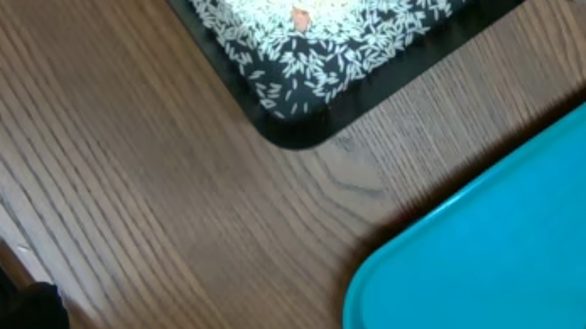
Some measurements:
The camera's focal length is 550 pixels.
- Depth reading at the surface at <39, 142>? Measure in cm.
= 30.8
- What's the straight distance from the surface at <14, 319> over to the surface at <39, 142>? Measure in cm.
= 24.6
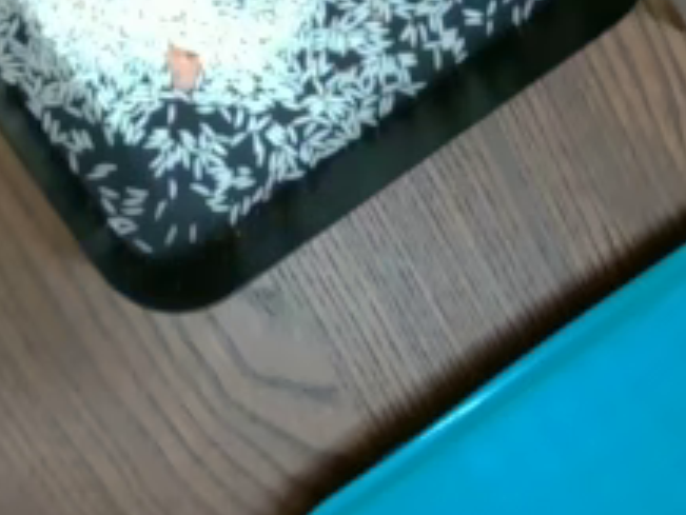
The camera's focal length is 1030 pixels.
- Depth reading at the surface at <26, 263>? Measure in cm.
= 30.5
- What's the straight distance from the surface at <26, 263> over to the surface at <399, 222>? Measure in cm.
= 11.9
